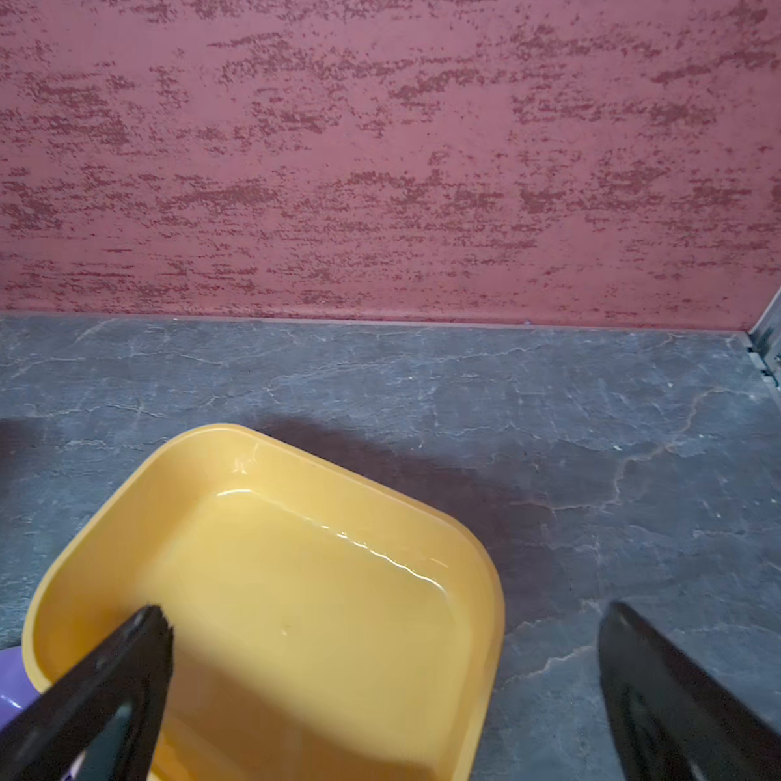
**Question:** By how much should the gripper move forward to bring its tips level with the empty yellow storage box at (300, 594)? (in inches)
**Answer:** 5.6

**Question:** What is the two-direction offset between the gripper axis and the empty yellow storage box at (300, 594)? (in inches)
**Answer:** 2.1 to the left, then 6.5 down

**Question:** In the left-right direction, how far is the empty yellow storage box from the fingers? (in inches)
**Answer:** 2.1 to the left

